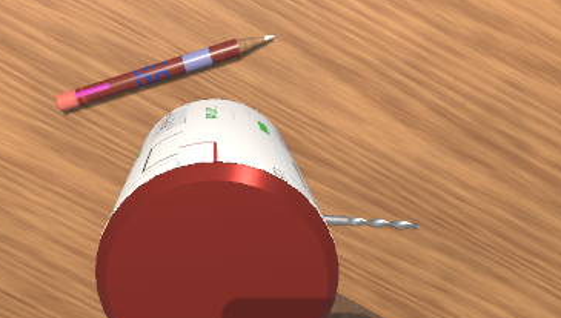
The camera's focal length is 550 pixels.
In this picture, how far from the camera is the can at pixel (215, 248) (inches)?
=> I'd estimate 6.2 in.
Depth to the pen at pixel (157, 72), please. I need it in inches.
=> It's about 9.5 in away.
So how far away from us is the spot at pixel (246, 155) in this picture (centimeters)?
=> About 16.7 cm from the camera.
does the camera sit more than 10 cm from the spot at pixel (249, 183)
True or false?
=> True.
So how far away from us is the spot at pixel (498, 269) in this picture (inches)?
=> Roughly 11.8 in.
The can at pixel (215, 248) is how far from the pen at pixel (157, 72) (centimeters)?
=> Best guess: 11.1 cm.
